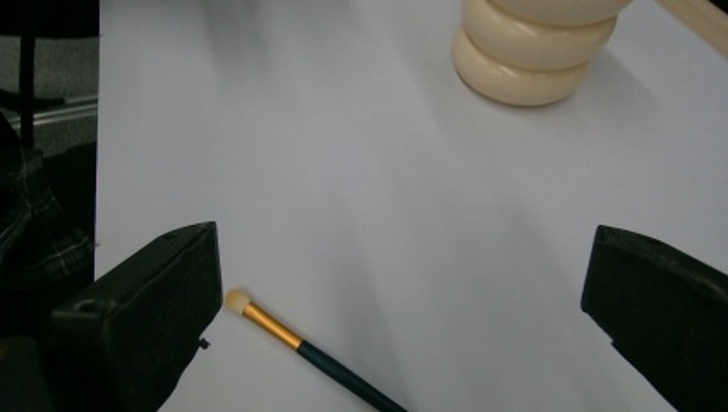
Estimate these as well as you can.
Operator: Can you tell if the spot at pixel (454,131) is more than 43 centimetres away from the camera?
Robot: no
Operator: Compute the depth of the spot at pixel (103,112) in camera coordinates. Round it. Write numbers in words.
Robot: twenty-seven centimetres
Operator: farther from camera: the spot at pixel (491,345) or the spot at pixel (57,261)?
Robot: the spot at pixel (57,261)
